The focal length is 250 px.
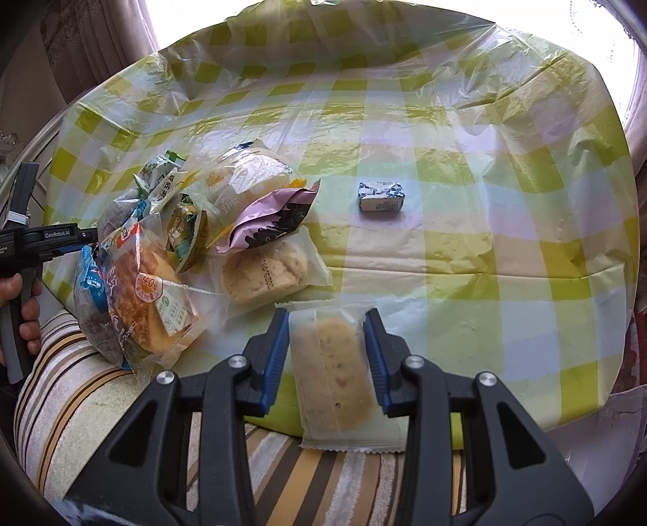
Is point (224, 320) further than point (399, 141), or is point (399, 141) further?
point (399, 141)

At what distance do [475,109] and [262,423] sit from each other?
0.398 meters

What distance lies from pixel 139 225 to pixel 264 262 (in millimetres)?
109

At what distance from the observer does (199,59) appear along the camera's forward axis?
39.8 cm

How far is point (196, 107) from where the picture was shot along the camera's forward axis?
402 mm

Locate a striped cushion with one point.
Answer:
(81,405)

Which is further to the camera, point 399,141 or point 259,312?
point 399,141

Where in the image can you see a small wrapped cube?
(381, 196)

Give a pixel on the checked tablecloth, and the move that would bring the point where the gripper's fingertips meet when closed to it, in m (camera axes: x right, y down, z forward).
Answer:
(445,202), offset (0.098, -0.078, 0.061)

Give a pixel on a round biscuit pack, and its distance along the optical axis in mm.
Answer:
(263, 271), 156 mm

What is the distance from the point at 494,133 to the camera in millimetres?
225

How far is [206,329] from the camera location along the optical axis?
0.505 ft

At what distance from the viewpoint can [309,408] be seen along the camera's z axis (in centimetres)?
10.7

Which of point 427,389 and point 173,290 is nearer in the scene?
point 427,389

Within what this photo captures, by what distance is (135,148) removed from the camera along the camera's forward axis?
13.86 inches

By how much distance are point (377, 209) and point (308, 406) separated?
5.76 inches

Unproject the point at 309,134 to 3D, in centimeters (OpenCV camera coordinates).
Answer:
(-2.0, -13.7, 26.7)

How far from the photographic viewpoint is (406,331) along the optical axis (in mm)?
141

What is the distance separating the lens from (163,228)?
0.186 meters

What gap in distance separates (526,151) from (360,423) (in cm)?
30.2

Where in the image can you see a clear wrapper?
(340, 372)

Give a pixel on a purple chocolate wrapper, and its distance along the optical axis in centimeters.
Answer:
(271, 219), 16.2 centimeters

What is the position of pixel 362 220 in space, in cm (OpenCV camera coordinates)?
(2.7, -2.5, 19.0)
